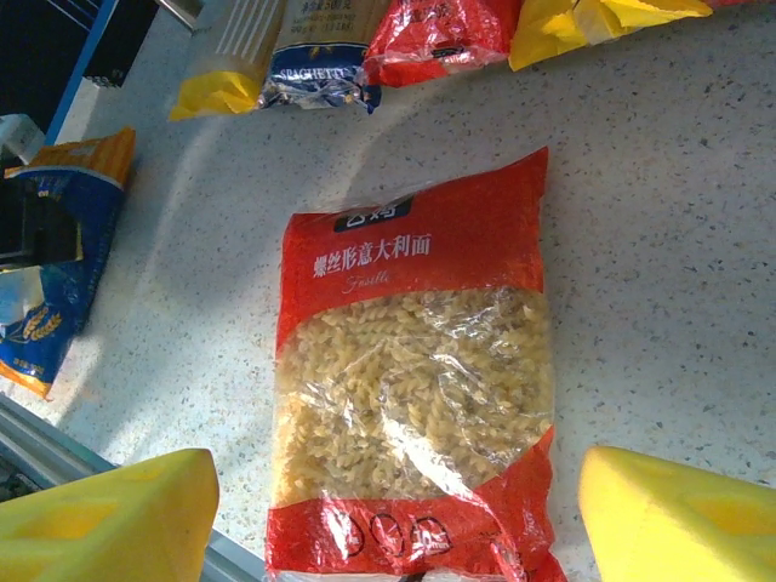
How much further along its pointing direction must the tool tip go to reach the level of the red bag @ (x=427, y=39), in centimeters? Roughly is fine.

19

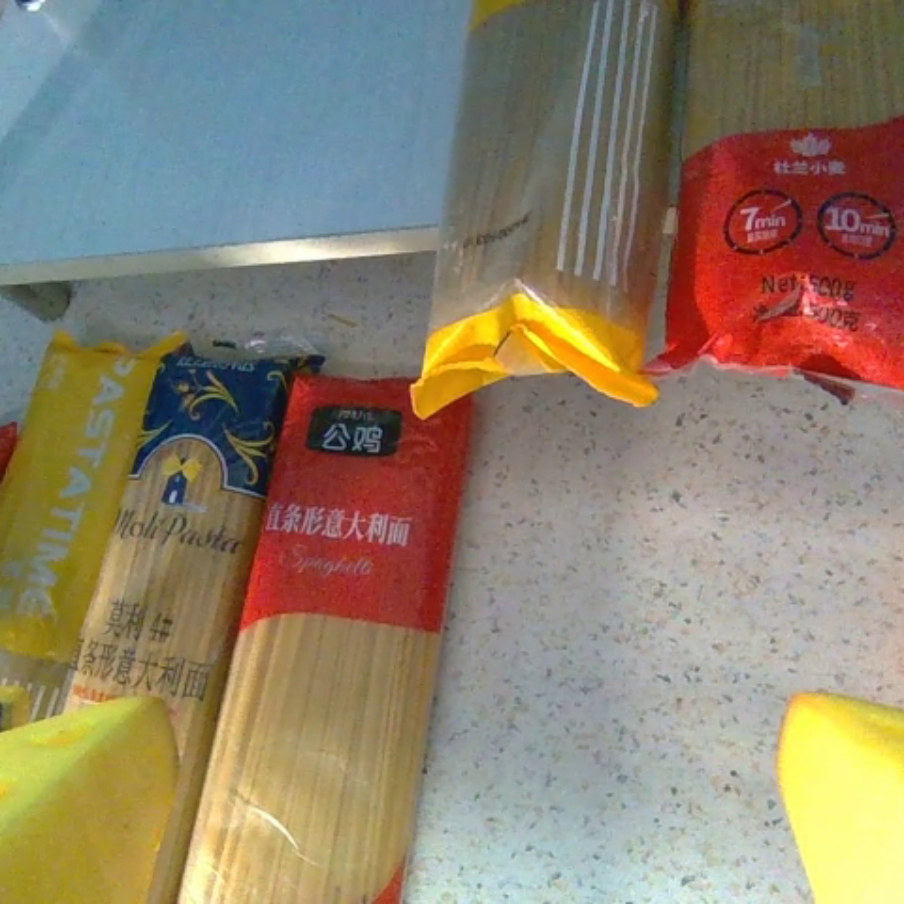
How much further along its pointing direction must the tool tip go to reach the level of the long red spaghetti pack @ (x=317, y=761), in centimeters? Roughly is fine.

12

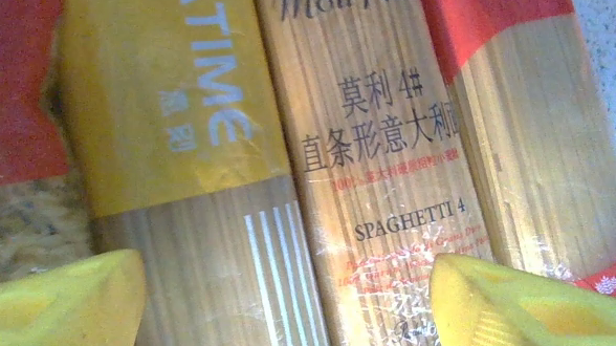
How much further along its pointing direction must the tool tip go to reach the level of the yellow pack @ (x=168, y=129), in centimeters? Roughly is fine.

6

